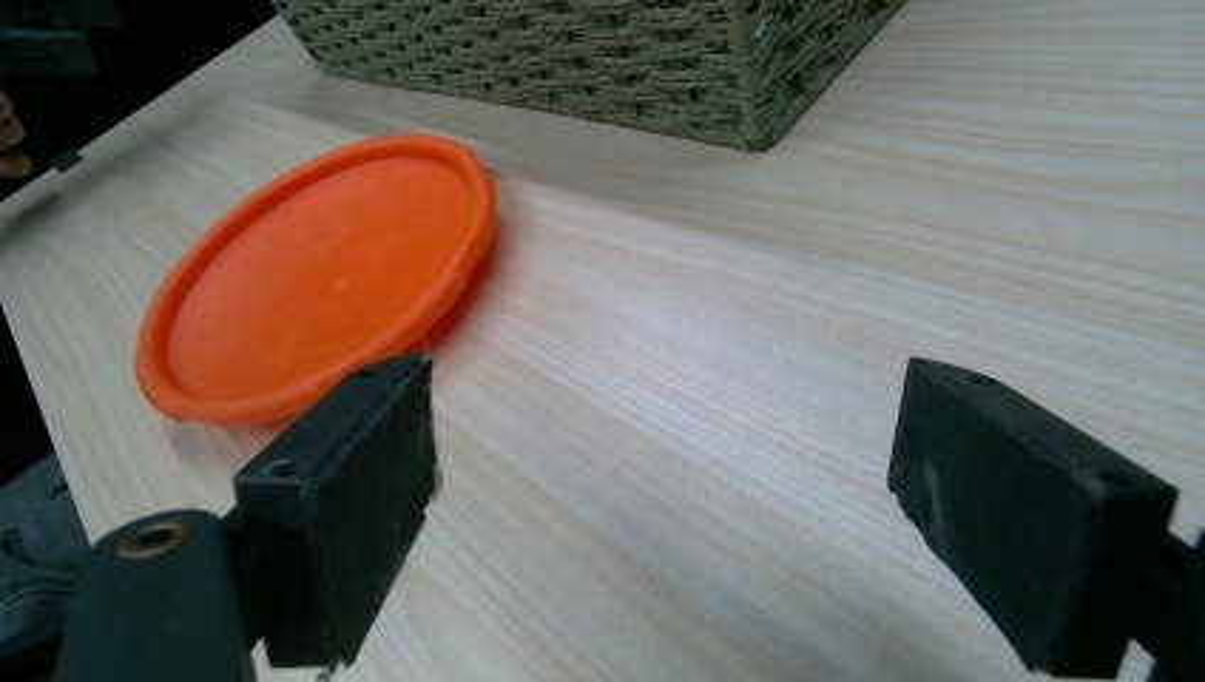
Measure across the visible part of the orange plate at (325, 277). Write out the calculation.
Actual span ≈ 15.2 cm
Opposite edges: (141, 382), (489, 177)
Span in the image = √((489 - 141)² + (382 - 177)²) = 404 px
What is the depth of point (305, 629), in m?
0.065
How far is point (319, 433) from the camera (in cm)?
7.2
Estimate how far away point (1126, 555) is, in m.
0.061
